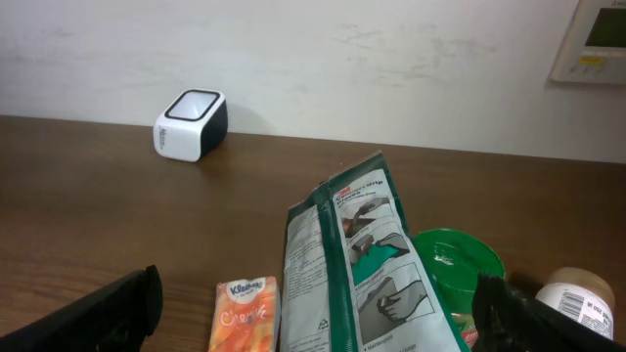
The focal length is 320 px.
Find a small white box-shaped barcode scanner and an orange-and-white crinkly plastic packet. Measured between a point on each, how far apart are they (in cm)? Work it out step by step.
Small white box-shaped barcode scanner: pixel (192, 123), depth ~ 51.0 cm
Orange-and-white crinkly plastic packet: pixel (246, 317), depth ~ 25.3 cm
Offset in the image plane ~ 24.1 cm
Depth offset = 51.0 - 25.3 = 25.7 cm
Straight-line distance = sqrt(offset in the image plane**2 + depth offset**2) = sqrt(24.1**2 + 25.7**2) = 35.2 cm
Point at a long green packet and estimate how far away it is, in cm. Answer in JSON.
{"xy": [362, 301], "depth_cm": 22.5}
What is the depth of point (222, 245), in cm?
35.8
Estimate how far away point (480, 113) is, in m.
0.57
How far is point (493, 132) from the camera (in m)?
0.59
